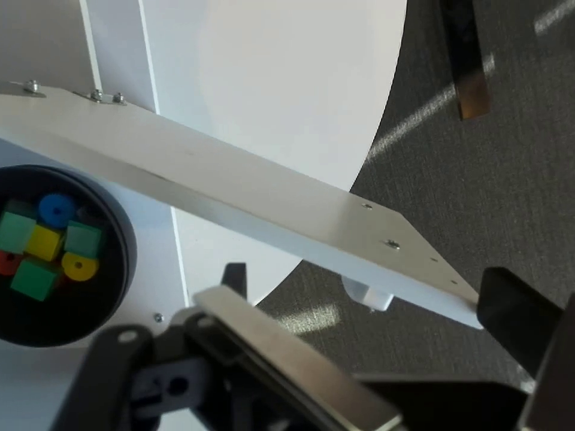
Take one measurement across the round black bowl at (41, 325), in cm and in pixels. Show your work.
Physical size ≈ 17.2 cm
Opposite edges: (35, 164), (35, 347)
Size in the image = 347 - 164 = 183 px
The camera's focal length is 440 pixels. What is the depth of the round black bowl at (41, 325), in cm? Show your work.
Depth = focal length * physical size / size in the image = 440 * 17.2 / 183 = 41.4 cm
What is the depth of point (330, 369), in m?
0.09
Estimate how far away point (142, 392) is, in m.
0.08
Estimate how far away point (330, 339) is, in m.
1.36
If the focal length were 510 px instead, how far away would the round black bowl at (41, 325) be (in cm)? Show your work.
Depth = focal length * physical size / size in the image = 510 * 17.2 / 183 = 47.9 cm
